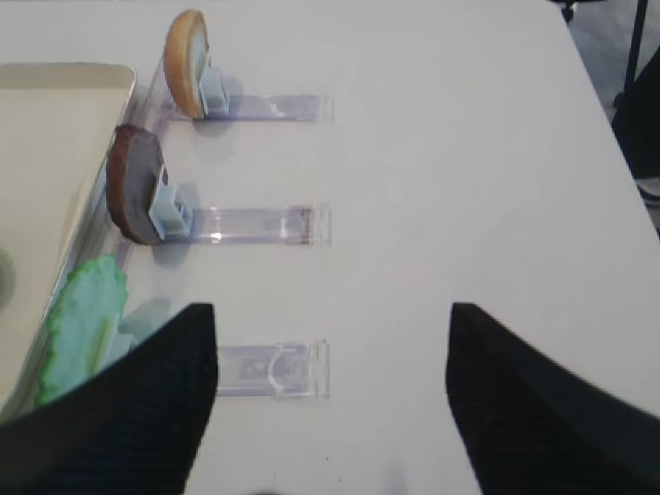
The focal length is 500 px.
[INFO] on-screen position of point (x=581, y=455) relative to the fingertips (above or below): below
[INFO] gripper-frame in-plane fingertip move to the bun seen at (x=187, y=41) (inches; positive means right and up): (-4.8, 2.3)
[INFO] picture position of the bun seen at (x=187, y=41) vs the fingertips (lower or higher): higher
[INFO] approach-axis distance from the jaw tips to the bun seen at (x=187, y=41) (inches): 14.1
